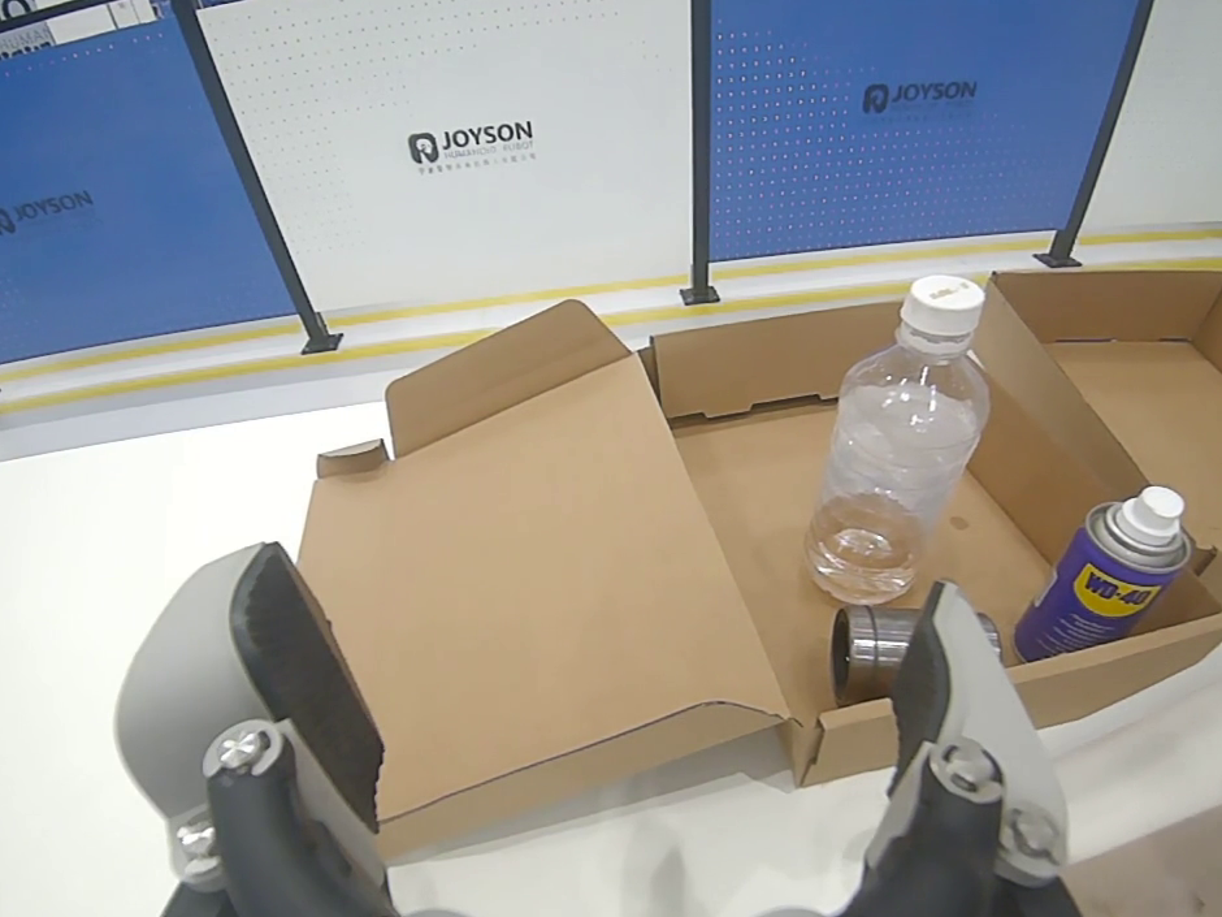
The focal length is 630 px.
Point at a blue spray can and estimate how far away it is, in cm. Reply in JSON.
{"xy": [1129, 552], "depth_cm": 26.3}
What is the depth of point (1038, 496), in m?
0.374
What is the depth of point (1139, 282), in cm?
49.6
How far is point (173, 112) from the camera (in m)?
1.768
